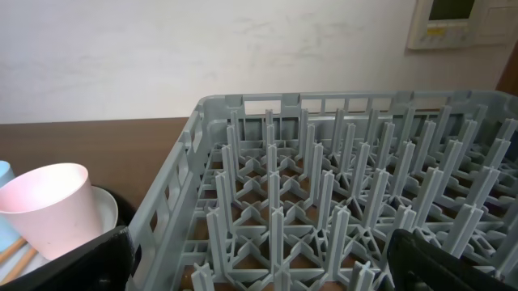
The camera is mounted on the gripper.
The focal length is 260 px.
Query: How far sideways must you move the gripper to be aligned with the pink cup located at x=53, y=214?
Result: left 186 mm
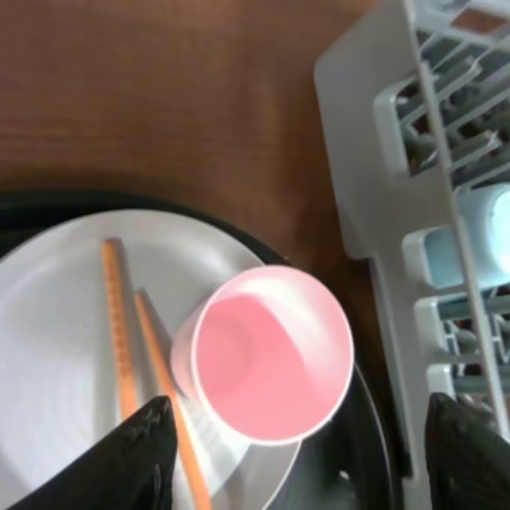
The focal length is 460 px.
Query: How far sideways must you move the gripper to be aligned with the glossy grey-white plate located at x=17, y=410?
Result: left 139 mm
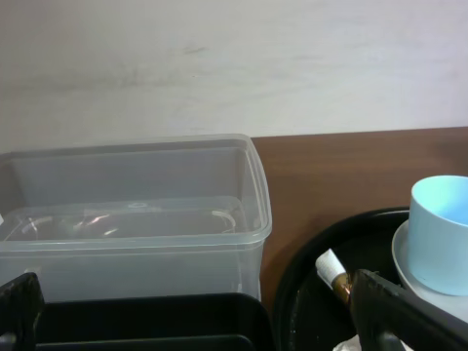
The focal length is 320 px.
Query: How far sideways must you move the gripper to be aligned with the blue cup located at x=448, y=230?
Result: right 193 mm
